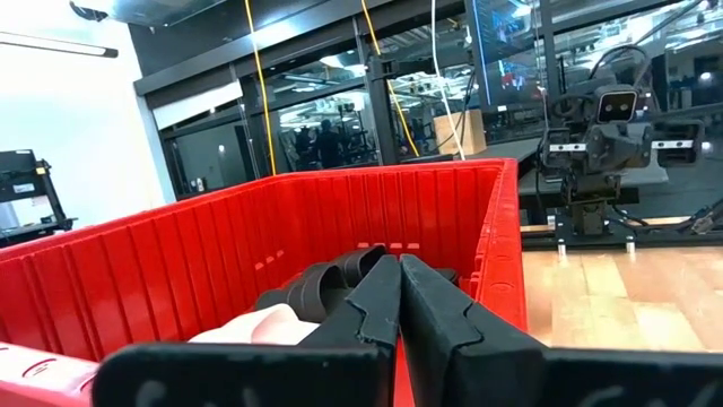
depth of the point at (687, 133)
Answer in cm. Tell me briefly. The point at (687, 133) sits 49.1 centimetres from the camera.
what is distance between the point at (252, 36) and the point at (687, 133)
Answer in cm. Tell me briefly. Straight-line distance, the point at (252, 36) to the point at (687, 133): 468.4 centimetres.
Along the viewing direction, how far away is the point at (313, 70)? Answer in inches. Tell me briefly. The point at (313, 70) appears at a camera distance of 176.6 inches.
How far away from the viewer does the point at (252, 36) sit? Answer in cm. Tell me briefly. In this image, the depth of the point at (252, 36) is roughly 435.9 centimetres.
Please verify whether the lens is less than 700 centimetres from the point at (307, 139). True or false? True.
